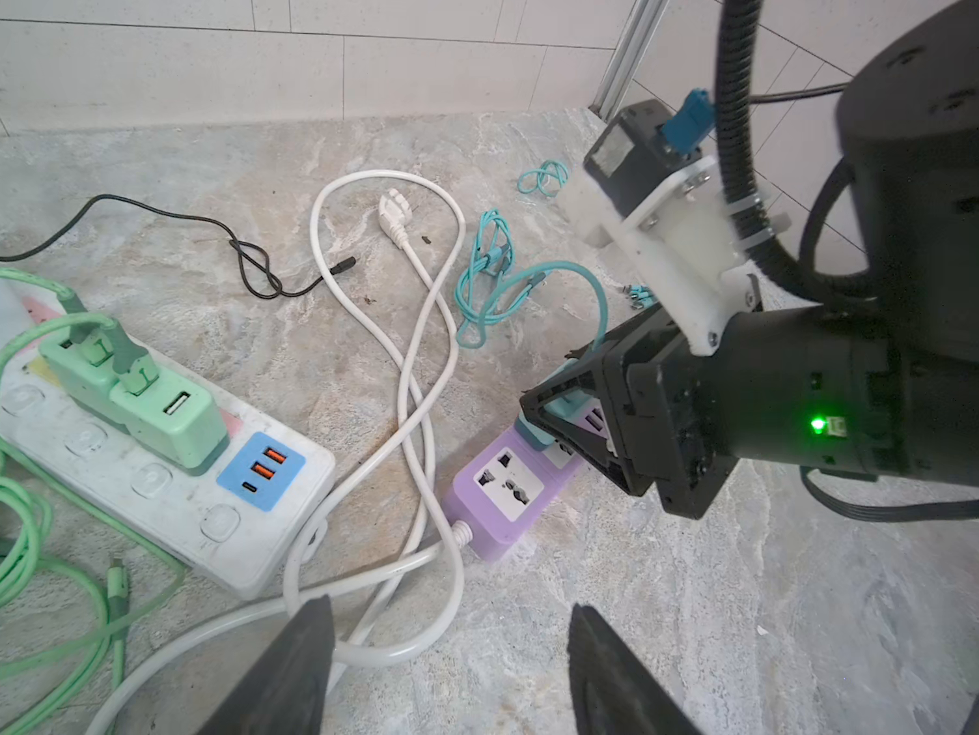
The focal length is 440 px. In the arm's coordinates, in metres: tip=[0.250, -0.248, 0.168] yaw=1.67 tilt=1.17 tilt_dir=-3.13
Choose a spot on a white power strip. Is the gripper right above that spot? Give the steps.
White power strip: pixel (162, 488)
Where the gripper would land: (375, 702)
Gap right in the picture ≈ -0.119 m
Gap up in the picture ≈ 0.079 m
Picture right, in the arm's axes = (cos(yaw), sin(yaw)) = (cos(1.67), sin(1.67)) = (-0.099, 0.995)
Picture up, in the arm's axes = (-sin(yaw), cos(yaw)) = (-0.995, -0.099)
Move = gap right × picture right + gap up × picture up = -0.119 × (-0.099, 0.995) + 0.079 × (-0.995, -0.099) = (-0.067, -0.126) m
New position = tip + move = (0.250, -0.248) + (-0.067, -0.126) = (0.183, -0.374) m
Distance to move = √((-0.067)² + (-0.126)²) = 0.143 m
Lined up (within 0.02 m)? 0.143 ≥ 0.02, so no
